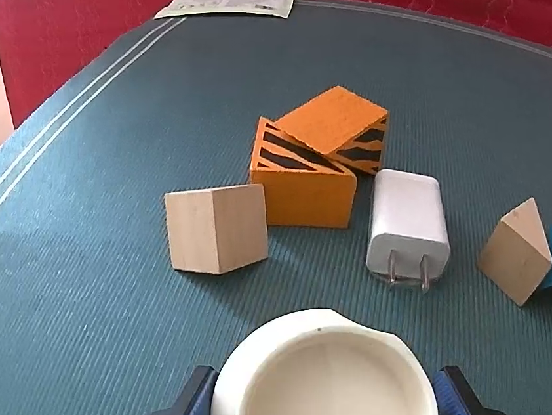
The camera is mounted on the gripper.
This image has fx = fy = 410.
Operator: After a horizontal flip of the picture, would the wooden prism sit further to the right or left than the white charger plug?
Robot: left
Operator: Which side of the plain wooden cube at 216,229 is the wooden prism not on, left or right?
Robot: left
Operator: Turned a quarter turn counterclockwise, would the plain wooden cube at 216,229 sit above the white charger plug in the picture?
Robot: no
